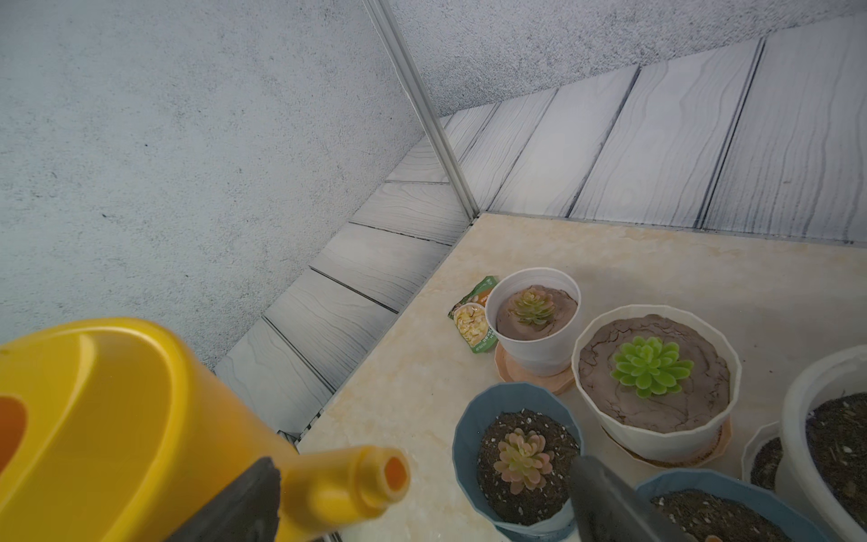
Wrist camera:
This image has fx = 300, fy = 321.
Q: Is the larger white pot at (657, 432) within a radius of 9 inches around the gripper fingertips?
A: nope
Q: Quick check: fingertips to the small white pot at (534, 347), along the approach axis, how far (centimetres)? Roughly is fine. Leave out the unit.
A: 27
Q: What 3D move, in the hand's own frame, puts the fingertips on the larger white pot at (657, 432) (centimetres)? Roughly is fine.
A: 21 to the right, 15 down and 14 forward
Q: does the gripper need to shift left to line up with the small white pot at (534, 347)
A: nope
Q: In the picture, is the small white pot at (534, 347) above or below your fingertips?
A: above
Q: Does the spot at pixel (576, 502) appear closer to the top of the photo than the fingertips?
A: nope
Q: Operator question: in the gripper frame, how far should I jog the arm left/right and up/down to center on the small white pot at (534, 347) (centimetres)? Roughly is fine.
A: 14 to the right and 16 down
